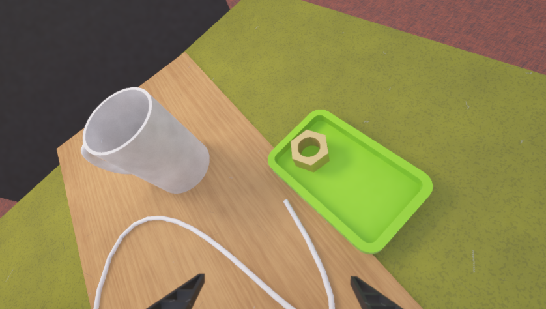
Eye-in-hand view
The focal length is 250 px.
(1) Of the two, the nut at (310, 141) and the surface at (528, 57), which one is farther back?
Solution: The surface at (528, 57)
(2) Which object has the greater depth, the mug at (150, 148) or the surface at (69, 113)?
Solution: The surface at (69, 113)
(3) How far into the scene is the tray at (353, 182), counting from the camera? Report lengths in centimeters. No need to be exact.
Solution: About 26cm
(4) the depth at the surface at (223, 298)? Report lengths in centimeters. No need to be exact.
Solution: About 25cm
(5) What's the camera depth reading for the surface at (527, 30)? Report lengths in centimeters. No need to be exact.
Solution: About 116cm
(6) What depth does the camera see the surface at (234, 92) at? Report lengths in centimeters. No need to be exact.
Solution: About 38cm
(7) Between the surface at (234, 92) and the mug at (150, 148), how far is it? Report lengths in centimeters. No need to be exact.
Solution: About 17cm
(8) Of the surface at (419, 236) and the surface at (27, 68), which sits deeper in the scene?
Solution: The surface at (27, 68)
